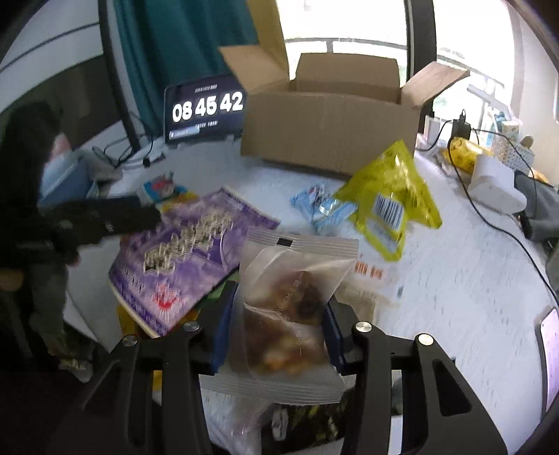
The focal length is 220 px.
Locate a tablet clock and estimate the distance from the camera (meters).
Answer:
(206, 108), 0.462 meters

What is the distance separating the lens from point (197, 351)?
0.213 feet

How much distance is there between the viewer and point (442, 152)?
0.313 meters

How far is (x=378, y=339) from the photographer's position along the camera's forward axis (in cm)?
6.7

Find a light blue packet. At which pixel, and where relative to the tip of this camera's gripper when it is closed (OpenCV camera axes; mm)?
(321,206), offset (50, -62, 115)

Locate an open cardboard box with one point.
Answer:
(328, 129)

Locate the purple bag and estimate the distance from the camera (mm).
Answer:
[188, 255], 174 mm

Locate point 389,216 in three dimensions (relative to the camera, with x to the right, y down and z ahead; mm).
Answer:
(113, -13, 196)

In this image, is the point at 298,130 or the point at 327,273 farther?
the point at 298,130

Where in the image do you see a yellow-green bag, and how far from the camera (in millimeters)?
(391, 196), 192 millimeters

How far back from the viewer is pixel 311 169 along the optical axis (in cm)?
35.7

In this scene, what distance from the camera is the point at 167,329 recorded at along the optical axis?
124mm

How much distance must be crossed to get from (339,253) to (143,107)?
722 millimetres

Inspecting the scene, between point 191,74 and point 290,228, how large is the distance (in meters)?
0.533

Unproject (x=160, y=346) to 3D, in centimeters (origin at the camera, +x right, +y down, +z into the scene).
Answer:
(-4.5, 4.6, 6.5)

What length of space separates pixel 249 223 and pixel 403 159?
0.198 m

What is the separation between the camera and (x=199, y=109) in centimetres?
46.1

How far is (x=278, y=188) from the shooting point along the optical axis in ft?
1.066

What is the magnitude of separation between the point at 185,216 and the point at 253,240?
119 millimetres

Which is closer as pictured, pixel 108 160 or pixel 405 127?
pixel 405 127

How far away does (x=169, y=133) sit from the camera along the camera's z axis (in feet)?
1.566

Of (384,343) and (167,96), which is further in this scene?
(167,96)
